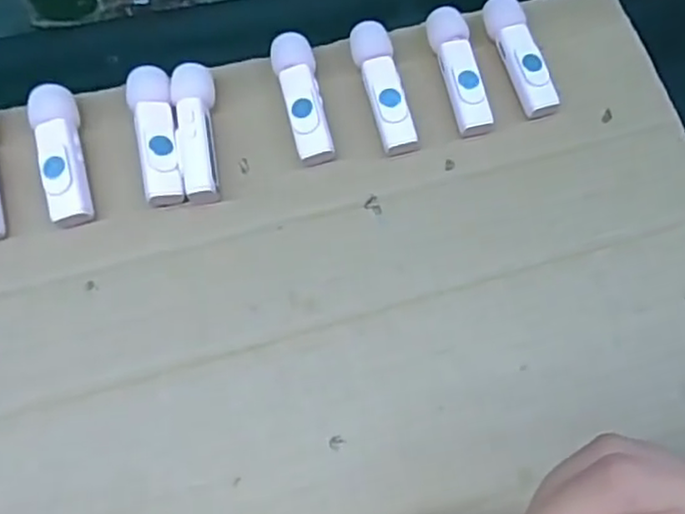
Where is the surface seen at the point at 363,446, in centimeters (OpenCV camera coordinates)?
(0.9, 7.5, 26.9)

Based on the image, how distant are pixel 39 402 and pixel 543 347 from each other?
8.04 inches

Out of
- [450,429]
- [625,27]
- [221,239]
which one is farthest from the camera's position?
[625,27]

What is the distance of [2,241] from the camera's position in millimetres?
298

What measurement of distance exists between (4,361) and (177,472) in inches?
3.29

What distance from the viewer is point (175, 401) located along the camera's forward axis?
275mm

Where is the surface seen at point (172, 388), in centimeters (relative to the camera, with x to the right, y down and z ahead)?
(-6.7, 5.2, 27.6)

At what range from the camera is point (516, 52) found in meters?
0.307

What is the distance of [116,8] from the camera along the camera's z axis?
0.403 meters

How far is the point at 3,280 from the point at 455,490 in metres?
0.204

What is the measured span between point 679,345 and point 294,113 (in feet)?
0.647

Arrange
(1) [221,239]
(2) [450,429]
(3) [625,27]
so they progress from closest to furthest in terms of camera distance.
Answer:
(2) [450,429] → (1) [221,239] → (3) [625,27]

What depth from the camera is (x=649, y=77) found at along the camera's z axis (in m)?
0.321

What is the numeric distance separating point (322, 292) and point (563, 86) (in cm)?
15.8

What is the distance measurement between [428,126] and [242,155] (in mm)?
88

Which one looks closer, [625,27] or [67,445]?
[67,445]

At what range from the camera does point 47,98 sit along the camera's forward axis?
30.0 centimetres

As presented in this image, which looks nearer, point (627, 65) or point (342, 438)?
point (342, 438)

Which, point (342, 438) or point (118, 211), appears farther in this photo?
point (118, 211)

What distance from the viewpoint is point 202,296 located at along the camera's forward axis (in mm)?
287

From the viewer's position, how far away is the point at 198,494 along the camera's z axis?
0.868 feet

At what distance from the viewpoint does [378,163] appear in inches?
12.12

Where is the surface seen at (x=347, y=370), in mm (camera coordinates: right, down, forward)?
(3, 47, 279)
